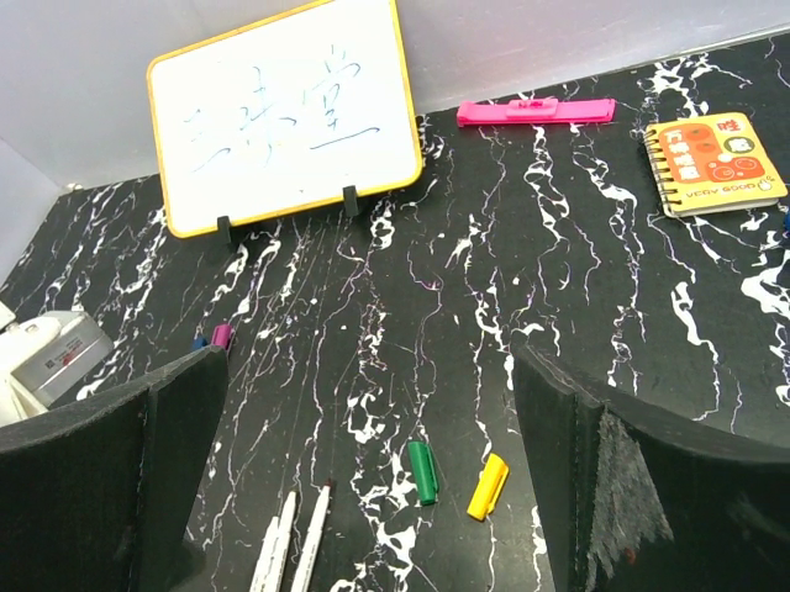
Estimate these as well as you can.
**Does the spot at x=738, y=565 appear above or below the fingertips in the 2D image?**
The spot at x=738, y=565 appears below the fingertips in the 2D image.

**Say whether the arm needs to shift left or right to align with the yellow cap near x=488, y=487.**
Easy: right.

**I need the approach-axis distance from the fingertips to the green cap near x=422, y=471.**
4 cm more.

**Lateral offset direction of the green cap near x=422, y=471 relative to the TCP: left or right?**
Pretty sure it's right.

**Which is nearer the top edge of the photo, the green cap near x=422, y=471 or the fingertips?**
The fingertips are nearer the top of the photo than the green cap near x=422, y=471.

